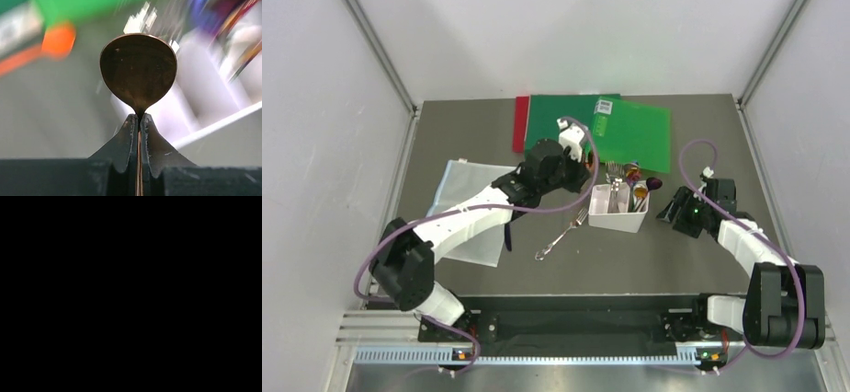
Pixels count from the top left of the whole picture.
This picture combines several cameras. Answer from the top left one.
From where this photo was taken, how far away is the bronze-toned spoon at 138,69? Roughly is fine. About 12 cm
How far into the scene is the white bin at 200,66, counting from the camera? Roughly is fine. About 27 cm
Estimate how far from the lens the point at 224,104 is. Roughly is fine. About 27 cm
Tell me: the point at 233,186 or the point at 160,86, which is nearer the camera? The point at 233,186
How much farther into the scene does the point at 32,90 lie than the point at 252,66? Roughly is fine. About 4 cm
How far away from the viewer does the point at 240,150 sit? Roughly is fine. About 34 cm
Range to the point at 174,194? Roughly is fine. About 3 cm
